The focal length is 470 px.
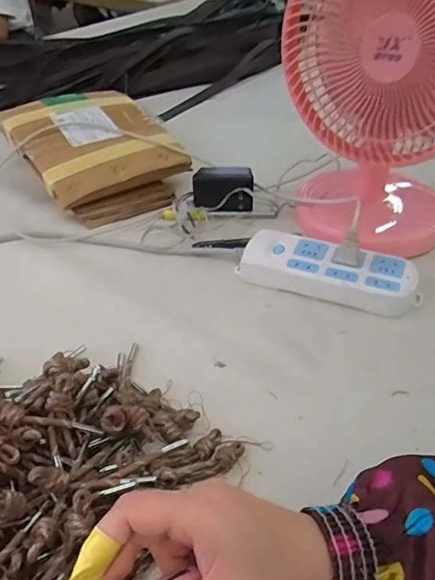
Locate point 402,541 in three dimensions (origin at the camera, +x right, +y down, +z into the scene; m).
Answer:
(0.094, 0.127, 0.222)

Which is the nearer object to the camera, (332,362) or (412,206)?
(332,362)

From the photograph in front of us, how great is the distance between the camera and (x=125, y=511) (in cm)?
21.8

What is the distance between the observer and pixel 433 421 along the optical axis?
37.8cm

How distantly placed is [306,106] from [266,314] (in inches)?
8.85

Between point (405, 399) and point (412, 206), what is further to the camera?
point (412, 206)

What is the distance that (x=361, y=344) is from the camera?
0.447 meters

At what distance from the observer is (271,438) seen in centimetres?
36.9

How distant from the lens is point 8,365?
44.1cm

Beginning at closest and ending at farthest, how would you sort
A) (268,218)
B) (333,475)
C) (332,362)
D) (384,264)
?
(333,475)
(332,362)
(384,264)
(268,218)

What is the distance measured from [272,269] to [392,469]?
0.908ft

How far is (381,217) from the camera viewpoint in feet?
2.072

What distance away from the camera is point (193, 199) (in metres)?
0.634

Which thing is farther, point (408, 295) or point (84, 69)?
point (84, 69)

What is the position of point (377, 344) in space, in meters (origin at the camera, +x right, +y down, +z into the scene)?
(0.155, 0.053, 0.448)

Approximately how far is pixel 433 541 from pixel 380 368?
8.85 inches

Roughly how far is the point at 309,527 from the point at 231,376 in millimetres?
198

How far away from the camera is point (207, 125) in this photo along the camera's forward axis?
98.6 centimetres

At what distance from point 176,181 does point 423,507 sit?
0.543 m

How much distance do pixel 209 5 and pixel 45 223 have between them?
3.564 ft

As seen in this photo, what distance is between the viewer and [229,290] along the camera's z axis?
51.3cm

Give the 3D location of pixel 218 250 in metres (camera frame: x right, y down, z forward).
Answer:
(0.002, -0.044, 0.561)

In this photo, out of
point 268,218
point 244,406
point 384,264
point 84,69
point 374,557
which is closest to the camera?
point 374,557
